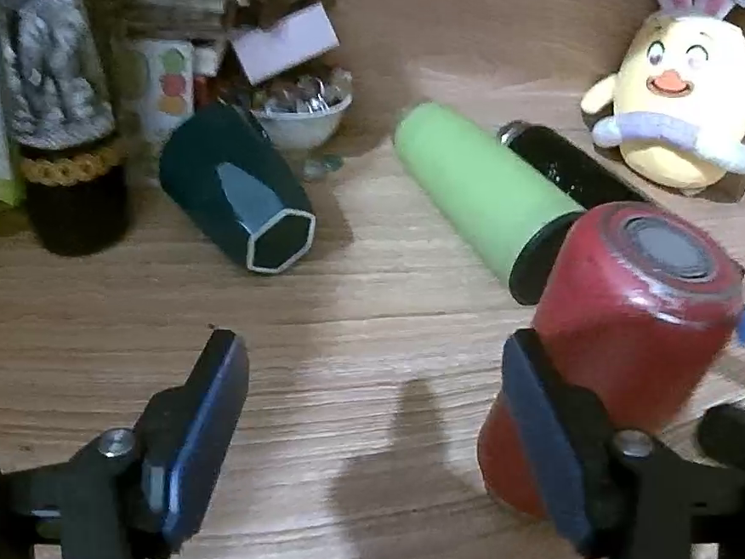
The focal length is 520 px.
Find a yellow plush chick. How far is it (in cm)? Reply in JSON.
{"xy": [683, 100], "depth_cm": 41.0}
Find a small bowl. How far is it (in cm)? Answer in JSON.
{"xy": [304, 122], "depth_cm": 36.7}
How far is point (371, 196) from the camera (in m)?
0.39
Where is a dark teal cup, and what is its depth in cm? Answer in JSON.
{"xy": [236, 198], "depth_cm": 26.9}
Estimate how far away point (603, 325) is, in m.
0.12
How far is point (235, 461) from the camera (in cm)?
19.5
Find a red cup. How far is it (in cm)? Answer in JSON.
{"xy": [615, 347], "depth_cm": 12.3}
